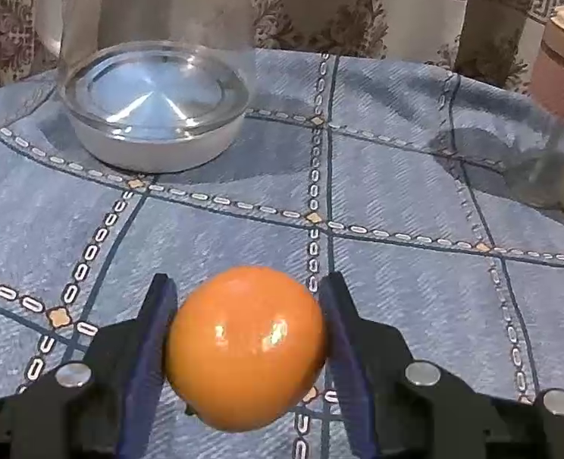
Which of the surface at (x=261, y=201) and the surface at (x=488, y=52) is at the greater distance from the camera?
the surface at (x=488, y=52)
Give the 3D distance separating the surface at (x=261, y=201) and the surface at (x=412, y=155).
about 16.0 cm
What's the distance from my viewpoint to the surface at (x=412, y=155)?
about 40.3 cm
Next, the distance between the surface at (x=45, y=187) and the surface at (x=174, y=181).
about 9.3 cm
